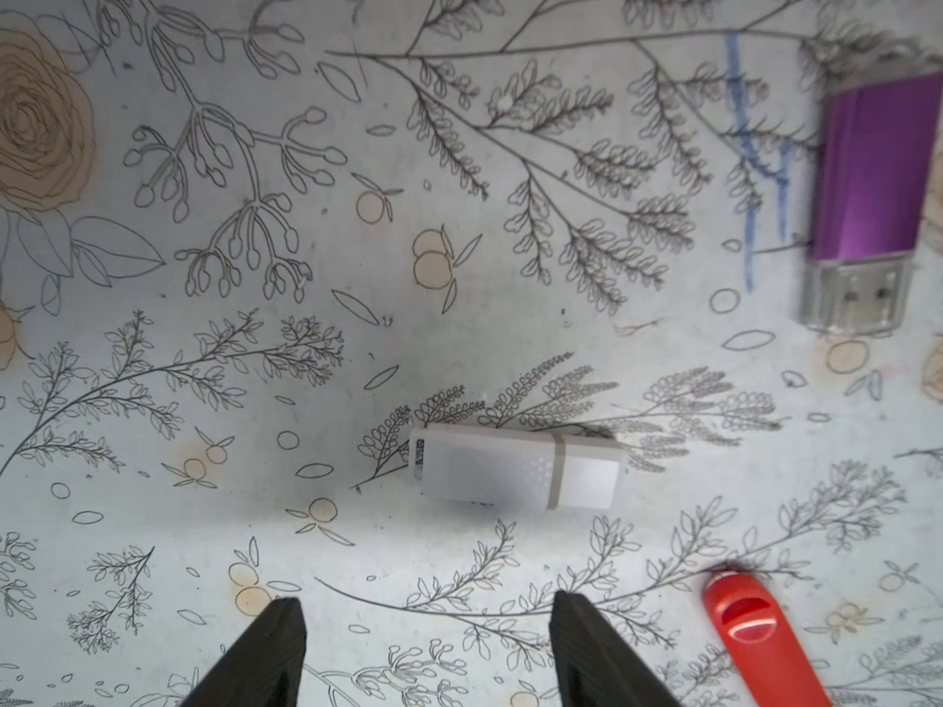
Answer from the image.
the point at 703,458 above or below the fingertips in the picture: Above.
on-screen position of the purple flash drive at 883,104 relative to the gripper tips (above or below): Above.
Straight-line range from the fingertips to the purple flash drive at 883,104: 0.132 meters.
